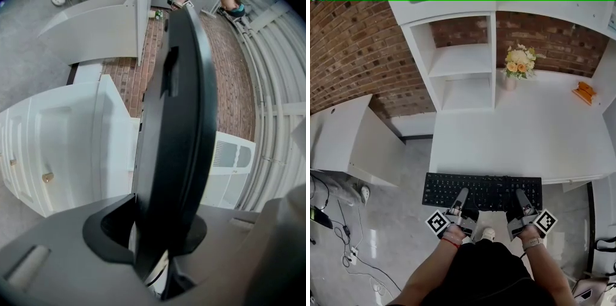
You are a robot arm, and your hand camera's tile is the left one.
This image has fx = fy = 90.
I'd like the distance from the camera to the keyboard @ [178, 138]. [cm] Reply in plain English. It's roughly 5.1 centimetres from the lens.
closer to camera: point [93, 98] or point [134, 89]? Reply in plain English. Pretty sure it's point [93, 98].
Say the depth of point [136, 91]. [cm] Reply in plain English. 70.1 centimetres or so.
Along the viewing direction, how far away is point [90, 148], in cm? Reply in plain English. 12.6 centimetres.
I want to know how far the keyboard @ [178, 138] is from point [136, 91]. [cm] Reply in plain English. The distance is about 86.5 centimetres.
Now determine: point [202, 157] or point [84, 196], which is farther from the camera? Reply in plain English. My answer is point [84, 196].
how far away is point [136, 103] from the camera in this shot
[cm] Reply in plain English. Approximately 72.5 centimetres.
